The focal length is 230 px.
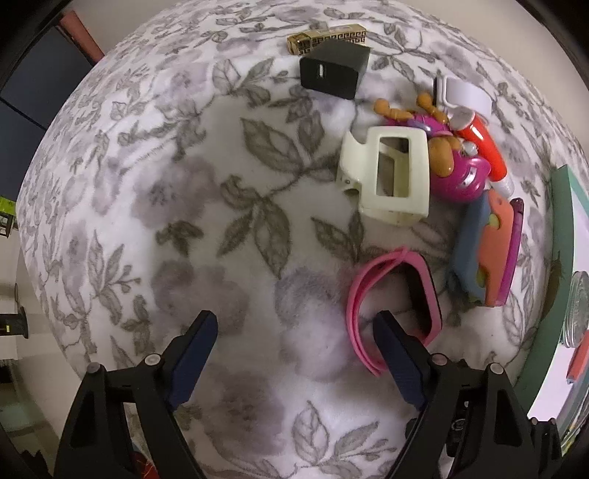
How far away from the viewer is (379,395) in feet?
0.354

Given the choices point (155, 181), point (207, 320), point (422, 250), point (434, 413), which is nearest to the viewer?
point (434, 413)

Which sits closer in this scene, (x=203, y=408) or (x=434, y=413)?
(x=434, y=413)

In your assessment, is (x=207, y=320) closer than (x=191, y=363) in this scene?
No

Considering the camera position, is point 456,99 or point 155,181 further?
point 155,181

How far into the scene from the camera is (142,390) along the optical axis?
5.0 cm

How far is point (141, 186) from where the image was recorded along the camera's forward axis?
0.141m

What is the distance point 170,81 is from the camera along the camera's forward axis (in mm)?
157

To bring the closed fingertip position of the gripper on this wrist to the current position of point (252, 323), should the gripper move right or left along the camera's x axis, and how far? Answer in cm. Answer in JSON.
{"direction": "left", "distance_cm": 2.2}

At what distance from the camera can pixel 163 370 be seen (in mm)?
62

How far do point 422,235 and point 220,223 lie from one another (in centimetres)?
12.1

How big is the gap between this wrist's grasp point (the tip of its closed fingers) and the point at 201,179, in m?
0.103

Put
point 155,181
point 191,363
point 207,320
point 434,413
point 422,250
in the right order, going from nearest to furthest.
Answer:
point 434,413 < point 191,363 < point 207,320 < point 422,250 < point 155,181

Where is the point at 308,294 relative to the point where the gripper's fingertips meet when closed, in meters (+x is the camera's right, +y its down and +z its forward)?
(0.008, -0.013, -0.010)

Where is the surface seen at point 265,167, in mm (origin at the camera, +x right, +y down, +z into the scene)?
(-17, -53, 132)

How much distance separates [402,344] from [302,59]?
7.00 inches

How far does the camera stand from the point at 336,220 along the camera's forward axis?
12.4 centimetres

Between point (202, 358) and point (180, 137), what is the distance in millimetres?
154

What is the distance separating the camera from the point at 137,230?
0.445 feet

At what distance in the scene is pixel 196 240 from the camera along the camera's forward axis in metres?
0.130

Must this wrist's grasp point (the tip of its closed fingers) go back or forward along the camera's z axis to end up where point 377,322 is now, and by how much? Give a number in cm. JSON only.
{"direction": "back", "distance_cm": 2.5}

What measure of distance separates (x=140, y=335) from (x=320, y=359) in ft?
0.403

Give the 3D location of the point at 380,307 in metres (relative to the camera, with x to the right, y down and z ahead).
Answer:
(0.048, 0.030, 0.116)

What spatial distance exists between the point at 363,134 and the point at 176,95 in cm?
17.2

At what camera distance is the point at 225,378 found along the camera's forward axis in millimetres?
117

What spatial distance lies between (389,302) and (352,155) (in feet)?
0.263

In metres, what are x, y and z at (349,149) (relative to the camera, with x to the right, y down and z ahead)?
(0.027, -0.050, 0.099)
